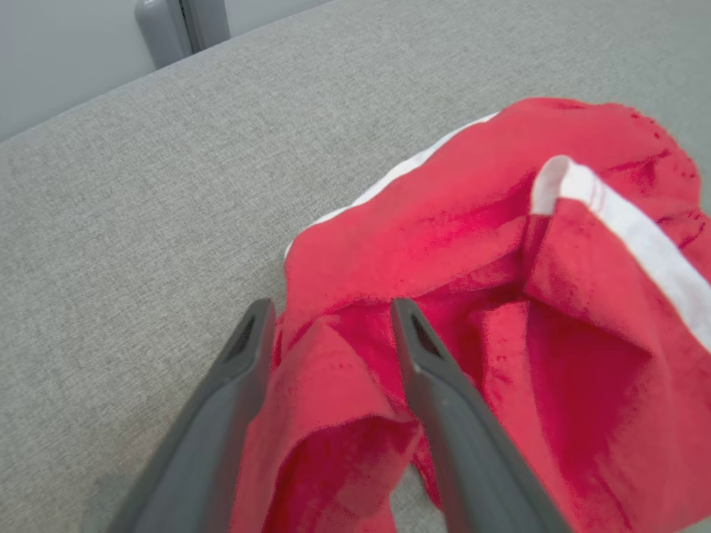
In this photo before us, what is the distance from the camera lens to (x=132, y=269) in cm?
15.5

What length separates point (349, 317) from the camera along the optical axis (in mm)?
125

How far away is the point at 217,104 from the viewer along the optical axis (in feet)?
0.649

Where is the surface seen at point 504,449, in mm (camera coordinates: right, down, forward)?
(26, 32, 65)

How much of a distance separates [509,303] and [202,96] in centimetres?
19.2

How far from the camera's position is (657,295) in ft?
0.437

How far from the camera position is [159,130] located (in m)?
0.187

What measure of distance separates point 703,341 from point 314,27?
0.267 meters

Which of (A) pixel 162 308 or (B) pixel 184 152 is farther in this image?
(B) pixel 184 152

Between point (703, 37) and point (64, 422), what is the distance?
506 millimetres

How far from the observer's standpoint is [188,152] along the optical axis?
183 mm

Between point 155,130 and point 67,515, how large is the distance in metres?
0.174

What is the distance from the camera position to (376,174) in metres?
0.188

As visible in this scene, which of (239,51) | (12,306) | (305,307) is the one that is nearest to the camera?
(305,307)

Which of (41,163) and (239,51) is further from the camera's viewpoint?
(239,51)

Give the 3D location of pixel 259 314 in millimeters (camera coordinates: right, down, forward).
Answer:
(-26, 13, 98)

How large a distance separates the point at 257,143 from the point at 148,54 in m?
0.376

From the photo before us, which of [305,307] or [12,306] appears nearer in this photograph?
[305,307]

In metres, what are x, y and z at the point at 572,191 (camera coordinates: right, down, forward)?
(0.069, -0.024, 0.118)

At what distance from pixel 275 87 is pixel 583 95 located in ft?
0.640

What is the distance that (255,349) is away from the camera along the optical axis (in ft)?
0.285

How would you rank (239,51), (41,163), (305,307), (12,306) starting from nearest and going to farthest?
(305,307), (12,306), (41,163), (239,51)

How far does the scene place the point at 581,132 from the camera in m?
0.150
